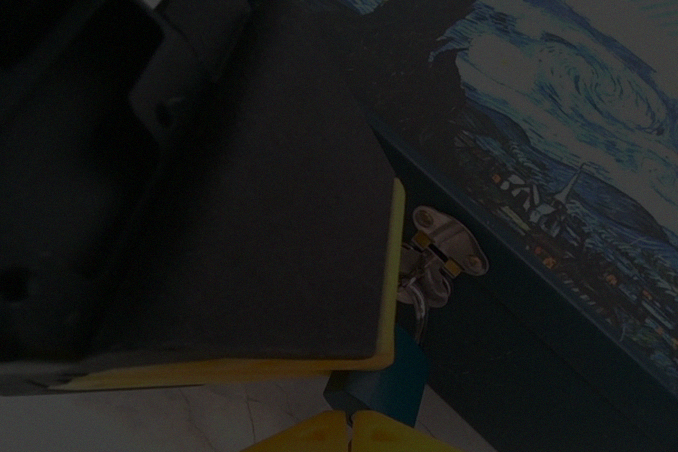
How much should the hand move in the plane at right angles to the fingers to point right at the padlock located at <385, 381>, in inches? Right by 0.3 in, then up by 0.3 in.
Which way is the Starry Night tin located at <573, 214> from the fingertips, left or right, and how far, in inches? Right by 2.2 in.
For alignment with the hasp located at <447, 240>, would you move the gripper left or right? Right.
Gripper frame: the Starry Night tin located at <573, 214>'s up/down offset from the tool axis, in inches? Up by 1.5 in.
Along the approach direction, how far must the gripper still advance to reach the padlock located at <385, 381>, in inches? 0.4 in.
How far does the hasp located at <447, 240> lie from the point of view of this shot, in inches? 4.1 in.
